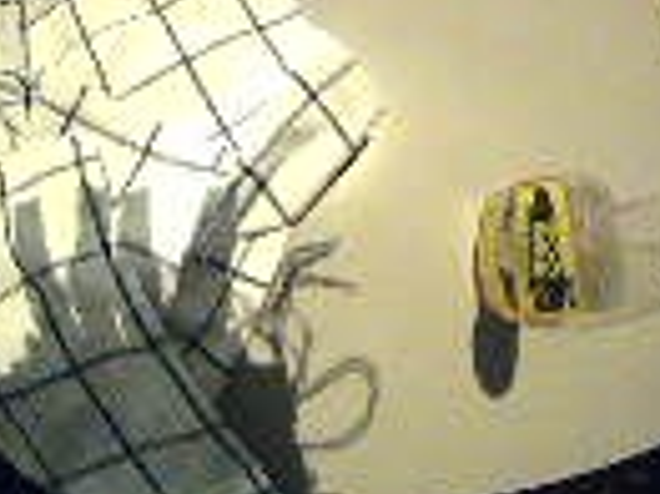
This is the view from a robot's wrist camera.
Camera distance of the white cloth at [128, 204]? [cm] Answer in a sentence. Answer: The white cloth at [128, 204] sits about 21.1 centimetres away.
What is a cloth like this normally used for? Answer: Wiping or covering things
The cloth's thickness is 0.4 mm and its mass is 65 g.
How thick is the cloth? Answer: The cloth is 0.4 mm thick.
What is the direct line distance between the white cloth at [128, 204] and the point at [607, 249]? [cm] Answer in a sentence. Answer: I get 24.9 centimetres.
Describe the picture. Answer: A pale cloth with dark grid lines and loose threads lies on a light surface, with a small yellow and black object to its right.
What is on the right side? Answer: A small yellow object with black markings
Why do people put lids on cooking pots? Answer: Lids keep heat and steam in so food cooks faster.
